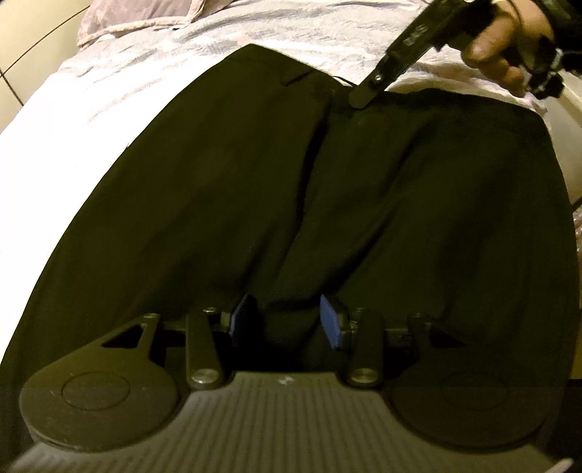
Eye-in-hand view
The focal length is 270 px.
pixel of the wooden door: No wooden door in view
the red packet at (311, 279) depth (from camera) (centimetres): Not found
the pale textured bedspread at (182, 55) camera depth (centimetres): 35.8
